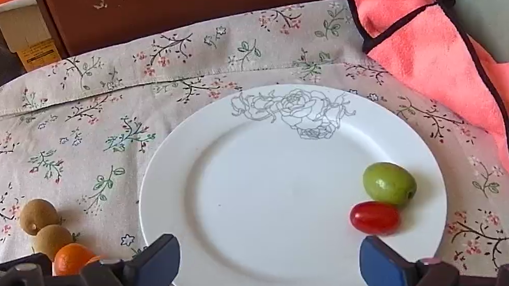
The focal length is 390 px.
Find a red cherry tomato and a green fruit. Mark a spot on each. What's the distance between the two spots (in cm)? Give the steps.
Red cherry tomato: pixel (372, 218), depth ~ 22.2 cm
Green fruit: pixel (386, 183), depth ~ 23.1 cm
Offset across the image ~ 2.3 cm
Depth offset = 23.1 - 22.2 = 0.9 cm
Straight-line distance = sqrt(offset across the image**2 + depth offset**2) = sqrt(2.3**2 + 0.9**2) = 2.5 cm
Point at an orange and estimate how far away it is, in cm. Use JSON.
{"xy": [74, 255], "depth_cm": 21.4}
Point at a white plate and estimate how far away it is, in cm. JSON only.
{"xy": [254, 183], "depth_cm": 26.9}
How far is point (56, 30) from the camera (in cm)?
36.9
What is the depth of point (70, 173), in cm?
29.5
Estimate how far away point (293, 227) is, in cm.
24.1
